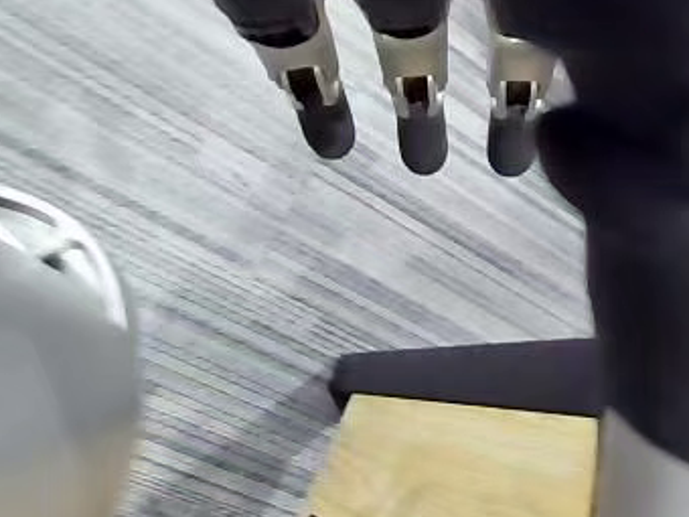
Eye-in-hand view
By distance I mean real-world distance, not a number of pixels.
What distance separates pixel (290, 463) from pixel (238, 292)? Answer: 8.1 inches
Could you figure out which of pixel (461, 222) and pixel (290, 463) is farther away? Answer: pixel (461, 222)
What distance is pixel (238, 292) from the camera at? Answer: 29.0 inches
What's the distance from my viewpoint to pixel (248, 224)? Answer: 29.6 inches
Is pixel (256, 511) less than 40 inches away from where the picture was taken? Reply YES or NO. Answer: YES
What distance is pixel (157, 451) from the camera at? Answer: 26.8 inches
